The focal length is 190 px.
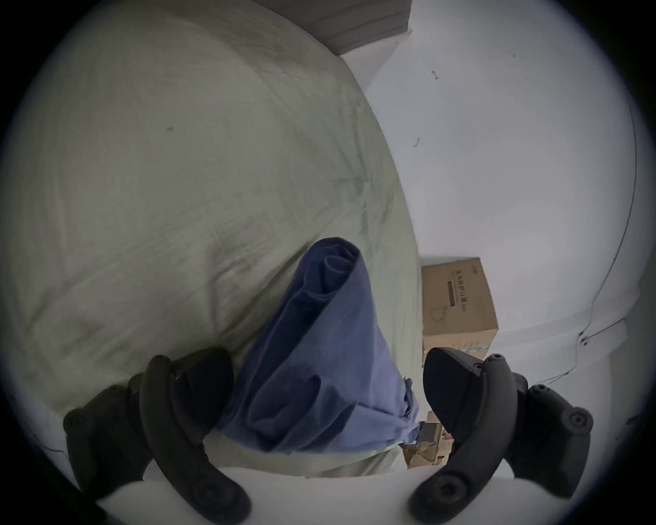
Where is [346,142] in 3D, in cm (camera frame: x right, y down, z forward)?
(3.0, -19.8, 27.8)

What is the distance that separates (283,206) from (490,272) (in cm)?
175.3

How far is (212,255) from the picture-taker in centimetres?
8.0

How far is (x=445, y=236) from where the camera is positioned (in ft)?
3.901

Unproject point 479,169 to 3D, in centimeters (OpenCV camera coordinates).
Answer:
(85.7, -53.3, 80.2)

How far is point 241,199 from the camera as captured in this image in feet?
0.323

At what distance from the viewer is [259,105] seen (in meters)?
0.114

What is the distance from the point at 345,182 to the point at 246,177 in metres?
0.163

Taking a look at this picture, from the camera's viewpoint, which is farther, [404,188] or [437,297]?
[437,297]

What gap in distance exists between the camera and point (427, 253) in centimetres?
133.4

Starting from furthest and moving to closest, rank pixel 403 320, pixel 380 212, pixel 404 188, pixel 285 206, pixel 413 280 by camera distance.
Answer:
1. pixel 404 188
2. pixel 413 280
3. pixel 403 320
4. pixel 380 212
5. pixel 285 206

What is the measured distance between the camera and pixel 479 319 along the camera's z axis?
92.0cm

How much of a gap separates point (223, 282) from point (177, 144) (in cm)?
7.3

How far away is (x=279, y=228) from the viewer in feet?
0.407

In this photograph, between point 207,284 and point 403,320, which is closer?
point 207,284

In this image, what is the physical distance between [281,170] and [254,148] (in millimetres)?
28

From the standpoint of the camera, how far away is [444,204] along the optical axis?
3.394 ft

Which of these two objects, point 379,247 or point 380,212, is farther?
point 380,212

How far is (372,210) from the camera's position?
1.102 ft

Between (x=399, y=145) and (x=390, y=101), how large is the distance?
251 mm

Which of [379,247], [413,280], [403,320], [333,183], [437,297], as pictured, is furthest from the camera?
[437,297]

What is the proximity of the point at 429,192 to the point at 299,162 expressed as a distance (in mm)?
1125

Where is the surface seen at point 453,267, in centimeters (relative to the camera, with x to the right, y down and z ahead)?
(95.2, 3.1, 128.9)
